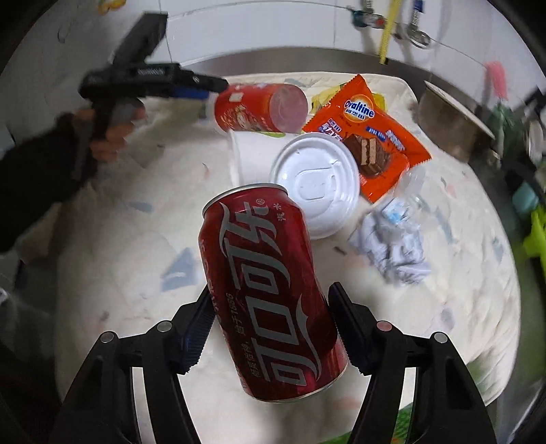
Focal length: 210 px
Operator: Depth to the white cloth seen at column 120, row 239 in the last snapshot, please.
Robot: 16.5 centimetres
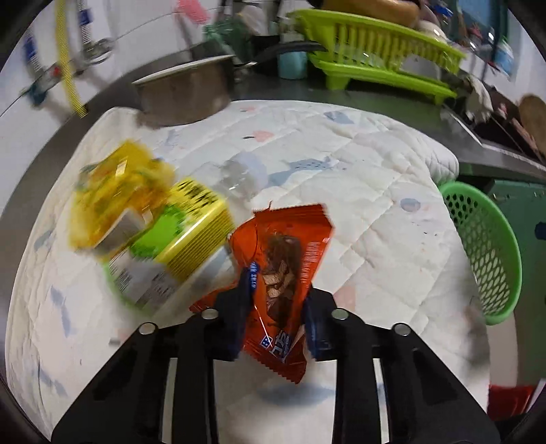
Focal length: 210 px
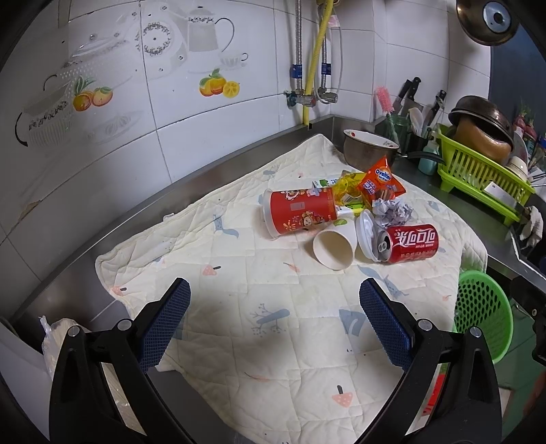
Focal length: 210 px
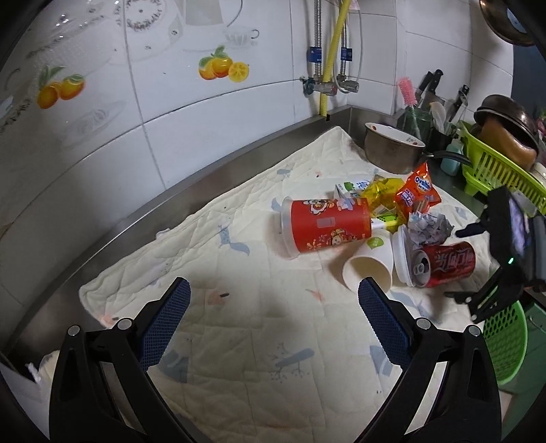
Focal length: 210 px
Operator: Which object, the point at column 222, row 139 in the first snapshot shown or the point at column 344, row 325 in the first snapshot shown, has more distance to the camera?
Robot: the point at column 222, row 139 in the first snapshot shown
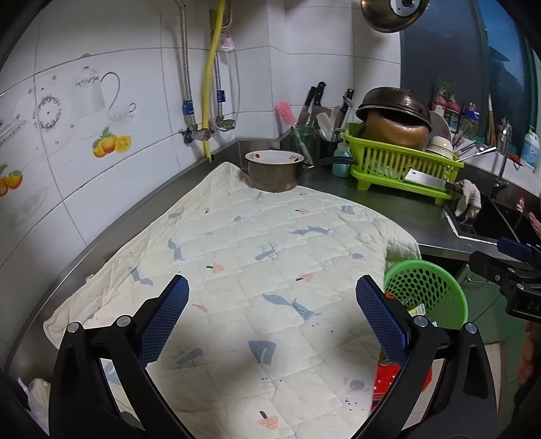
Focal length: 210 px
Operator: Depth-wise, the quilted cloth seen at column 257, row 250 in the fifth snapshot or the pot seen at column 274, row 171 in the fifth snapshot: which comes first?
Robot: the quilted cloth
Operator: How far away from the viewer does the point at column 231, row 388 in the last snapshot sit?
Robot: 21.3 centimetres
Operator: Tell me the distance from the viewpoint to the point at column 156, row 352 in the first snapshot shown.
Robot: 5.7 centimetres
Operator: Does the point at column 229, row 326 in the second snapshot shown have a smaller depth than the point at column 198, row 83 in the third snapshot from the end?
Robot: yes
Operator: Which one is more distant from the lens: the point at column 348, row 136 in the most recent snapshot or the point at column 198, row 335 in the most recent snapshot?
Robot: the point at column 348, row 136 in the most recent snapshot
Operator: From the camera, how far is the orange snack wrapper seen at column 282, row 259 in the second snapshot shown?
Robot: 11.3 centimetres
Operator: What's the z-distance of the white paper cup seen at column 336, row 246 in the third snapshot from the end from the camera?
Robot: 33.0 centimetres
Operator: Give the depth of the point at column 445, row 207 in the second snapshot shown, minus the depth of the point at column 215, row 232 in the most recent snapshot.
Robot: -31.2 centimetres
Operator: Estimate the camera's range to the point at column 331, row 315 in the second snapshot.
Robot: 7.8 centimetres
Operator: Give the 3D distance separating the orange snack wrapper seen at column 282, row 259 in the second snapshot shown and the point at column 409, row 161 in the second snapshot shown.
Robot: 20.9 centimetres
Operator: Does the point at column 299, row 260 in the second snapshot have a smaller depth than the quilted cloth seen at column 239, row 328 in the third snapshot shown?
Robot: yes
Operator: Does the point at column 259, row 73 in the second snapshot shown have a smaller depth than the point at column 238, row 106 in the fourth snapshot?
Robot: no
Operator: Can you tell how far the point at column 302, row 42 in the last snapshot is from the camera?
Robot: 64.1 centimetres
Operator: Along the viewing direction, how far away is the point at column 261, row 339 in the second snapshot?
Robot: 9.8 centimetres
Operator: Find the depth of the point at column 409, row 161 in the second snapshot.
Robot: 21.1 centimetres
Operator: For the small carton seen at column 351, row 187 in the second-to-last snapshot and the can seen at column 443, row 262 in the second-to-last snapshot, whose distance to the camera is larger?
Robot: the small carton
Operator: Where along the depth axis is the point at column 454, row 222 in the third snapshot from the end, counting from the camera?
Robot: 39.8 centimetres
